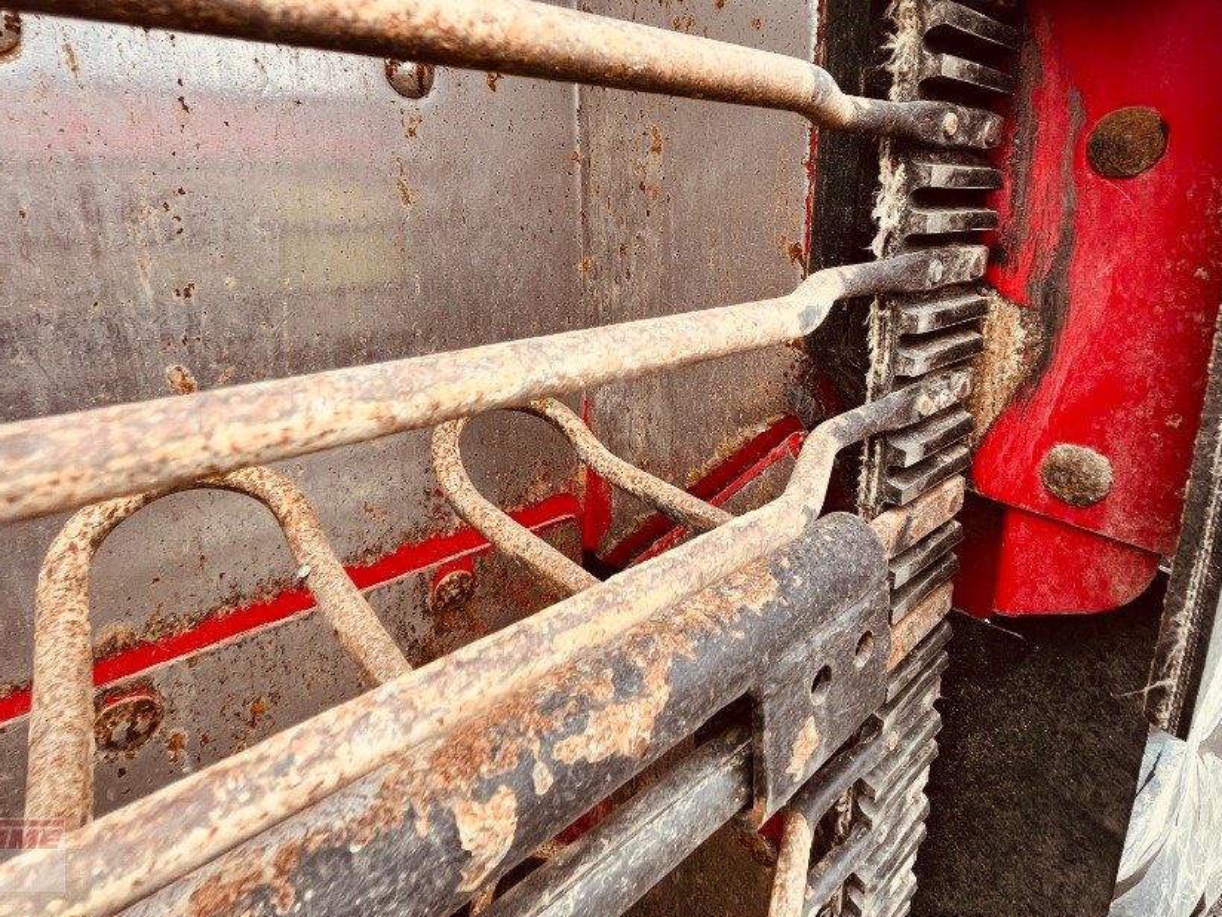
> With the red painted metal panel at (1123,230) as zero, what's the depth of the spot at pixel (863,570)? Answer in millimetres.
About -96 mm
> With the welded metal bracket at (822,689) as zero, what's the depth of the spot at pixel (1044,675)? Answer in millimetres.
About 191 mm
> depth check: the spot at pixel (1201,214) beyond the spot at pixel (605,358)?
Yes
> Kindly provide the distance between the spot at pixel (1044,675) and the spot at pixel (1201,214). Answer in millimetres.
About 308 mm
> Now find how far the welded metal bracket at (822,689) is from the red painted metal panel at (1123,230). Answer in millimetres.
About 301 mm
